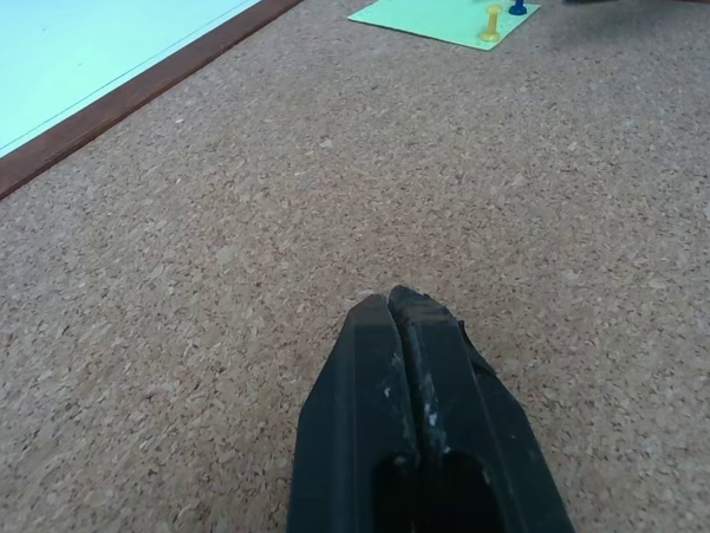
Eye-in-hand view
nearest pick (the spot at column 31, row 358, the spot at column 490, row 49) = The spot at column 31, row 358.
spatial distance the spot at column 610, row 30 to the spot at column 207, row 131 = 16.8 cm.
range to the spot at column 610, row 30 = 19.0 cm.
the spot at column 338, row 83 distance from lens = 17.7 cm.
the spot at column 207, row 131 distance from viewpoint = 16.3 cm.
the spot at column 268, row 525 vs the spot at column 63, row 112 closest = The spot at column 268, row 525.
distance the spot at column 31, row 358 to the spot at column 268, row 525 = 7.1 cm.
